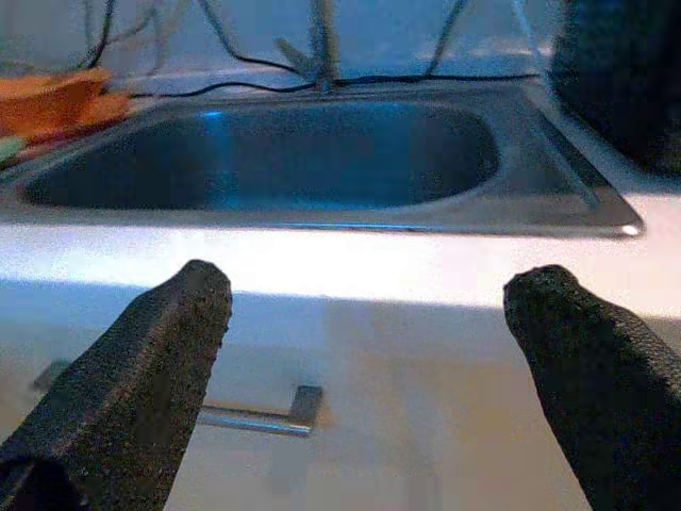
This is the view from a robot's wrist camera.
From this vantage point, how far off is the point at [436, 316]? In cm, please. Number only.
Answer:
19.1
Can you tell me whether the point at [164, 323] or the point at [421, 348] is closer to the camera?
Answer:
point at [164, 323]
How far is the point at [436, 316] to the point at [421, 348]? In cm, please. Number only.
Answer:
2.0
